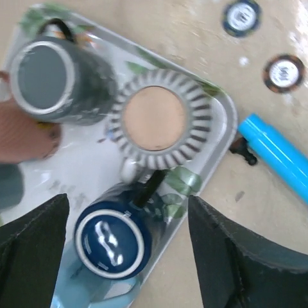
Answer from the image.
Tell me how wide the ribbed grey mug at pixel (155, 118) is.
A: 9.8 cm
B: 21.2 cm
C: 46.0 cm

A

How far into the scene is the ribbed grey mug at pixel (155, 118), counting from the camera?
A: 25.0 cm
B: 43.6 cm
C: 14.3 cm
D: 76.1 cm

A

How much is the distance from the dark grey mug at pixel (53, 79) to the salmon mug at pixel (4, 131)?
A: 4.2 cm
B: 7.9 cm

B

